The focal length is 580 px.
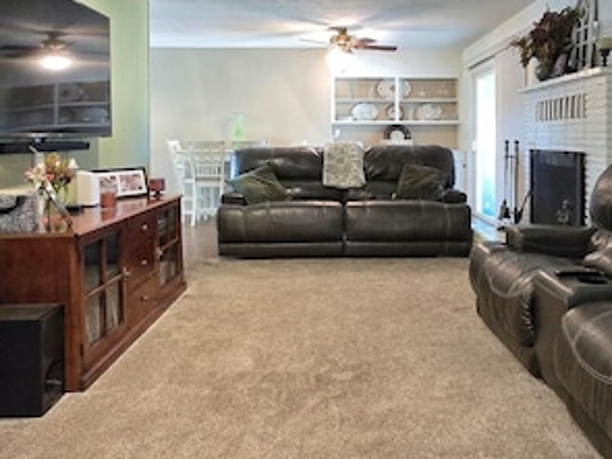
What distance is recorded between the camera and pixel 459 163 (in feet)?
28.2

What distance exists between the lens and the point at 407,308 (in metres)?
3.75

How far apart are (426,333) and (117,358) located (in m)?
1.62

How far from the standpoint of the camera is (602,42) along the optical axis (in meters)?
3.91

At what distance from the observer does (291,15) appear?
6117 millimetres

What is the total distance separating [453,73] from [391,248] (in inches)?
184

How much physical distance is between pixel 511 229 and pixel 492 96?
4.92 meters

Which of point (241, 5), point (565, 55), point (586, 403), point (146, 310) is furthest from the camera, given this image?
point (241, 5)

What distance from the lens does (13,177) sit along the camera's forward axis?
3.26 metres

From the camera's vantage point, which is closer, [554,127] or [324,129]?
[554,127]

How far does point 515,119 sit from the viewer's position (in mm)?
6153

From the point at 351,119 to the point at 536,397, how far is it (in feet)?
22.3

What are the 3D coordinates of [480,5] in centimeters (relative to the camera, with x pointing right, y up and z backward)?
(180, 231, -558)

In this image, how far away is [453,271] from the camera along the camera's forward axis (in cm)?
478

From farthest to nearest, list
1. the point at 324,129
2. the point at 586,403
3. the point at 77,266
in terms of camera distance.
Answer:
1. the point at 324,129
2. the point at 77,266
3. the point at 586,403

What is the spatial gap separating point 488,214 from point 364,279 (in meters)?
3.92

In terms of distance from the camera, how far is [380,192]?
19.0 ft

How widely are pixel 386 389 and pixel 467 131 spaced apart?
6.78 metres

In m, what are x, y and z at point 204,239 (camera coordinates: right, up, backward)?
(-1.07, -0.07, -6.40)

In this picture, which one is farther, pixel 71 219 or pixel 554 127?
pixel 554 127

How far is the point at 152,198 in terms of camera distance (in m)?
4.01

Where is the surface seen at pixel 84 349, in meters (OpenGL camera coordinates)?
(-0.97, -0.50, -2.72)

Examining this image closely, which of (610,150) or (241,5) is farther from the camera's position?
(241,5)
